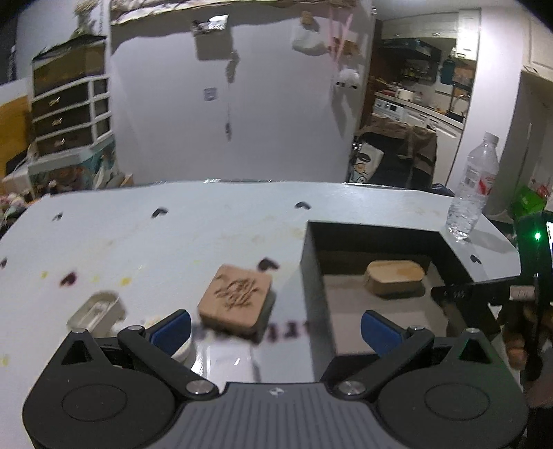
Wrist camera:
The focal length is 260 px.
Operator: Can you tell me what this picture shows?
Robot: A robot gripper's black fingers reach over a white table holding an open box, a plastic bottle and several small objects, with a room and a kitchen area behind.
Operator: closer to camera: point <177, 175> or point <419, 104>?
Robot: point <177, 175>
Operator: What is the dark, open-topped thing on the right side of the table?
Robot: An open black box.
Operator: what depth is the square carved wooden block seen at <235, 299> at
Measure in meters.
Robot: 0.256 meters
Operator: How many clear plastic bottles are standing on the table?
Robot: There is one clear plastic bottle on the table.
